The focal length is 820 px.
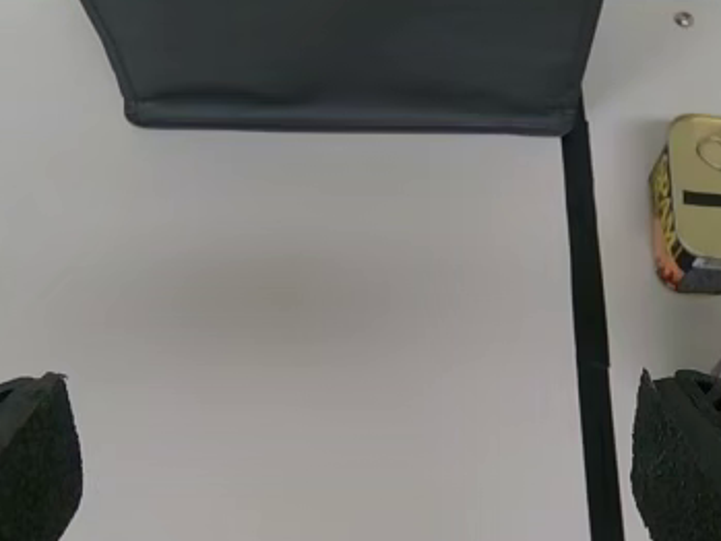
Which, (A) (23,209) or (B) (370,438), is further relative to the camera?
(A) (23,209)

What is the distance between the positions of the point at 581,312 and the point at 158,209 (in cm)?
27.3

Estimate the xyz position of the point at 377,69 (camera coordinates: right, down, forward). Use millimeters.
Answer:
(11, -123, 514)

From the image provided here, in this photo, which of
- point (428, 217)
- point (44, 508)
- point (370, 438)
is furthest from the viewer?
point (428, 217)

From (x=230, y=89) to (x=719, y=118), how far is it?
0.307 meters

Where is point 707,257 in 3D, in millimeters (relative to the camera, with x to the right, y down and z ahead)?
(195, -8, 446)

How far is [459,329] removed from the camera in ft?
1.574

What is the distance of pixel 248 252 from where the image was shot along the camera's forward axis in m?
0.512

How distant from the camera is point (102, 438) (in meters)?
0.457

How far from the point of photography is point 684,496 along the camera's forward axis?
9.0 centimetres

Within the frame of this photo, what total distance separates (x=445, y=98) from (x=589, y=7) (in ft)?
0.353

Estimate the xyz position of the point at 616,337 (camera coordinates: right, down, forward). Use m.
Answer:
(0.152, 0.040, 0.472)

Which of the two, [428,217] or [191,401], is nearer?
[191,401]

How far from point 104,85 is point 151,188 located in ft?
0.317

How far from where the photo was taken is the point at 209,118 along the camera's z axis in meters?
0.551

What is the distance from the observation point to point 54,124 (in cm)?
56.9

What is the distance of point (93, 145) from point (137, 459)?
0.222 m

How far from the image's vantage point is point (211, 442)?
452mm

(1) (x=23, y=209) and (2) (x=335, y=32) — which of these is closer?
(2) (x=335, y=32)

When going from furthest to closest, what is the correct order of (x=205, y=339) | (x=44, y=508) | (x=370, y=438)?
(x=205, y=339) > (x=370, y=438) > (x=44, y=508)

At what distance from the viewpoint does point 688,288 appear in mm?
475

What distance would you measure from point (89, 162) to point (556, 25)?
309mm

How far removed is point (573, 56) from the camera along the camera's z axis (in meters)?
0.497
